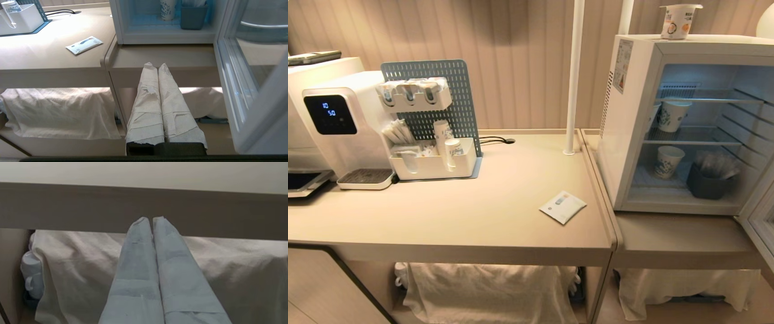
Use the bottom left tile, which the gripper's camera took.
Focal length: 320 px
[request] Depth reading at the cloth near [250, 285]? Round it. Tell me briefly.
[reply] 81 centimetres from the camera.
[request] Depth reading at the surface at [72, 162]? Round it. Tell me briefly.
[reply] 53 centimetres from the camera.
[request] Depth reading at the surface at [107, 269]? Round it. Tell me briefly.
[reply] 82 centimetres from the camera.
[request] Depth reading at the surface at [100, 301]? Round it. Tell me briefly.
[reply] 85 centimetres from the camera.
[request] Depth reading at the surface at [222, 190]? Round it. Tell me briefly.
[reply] 49 centimetres from the camera.
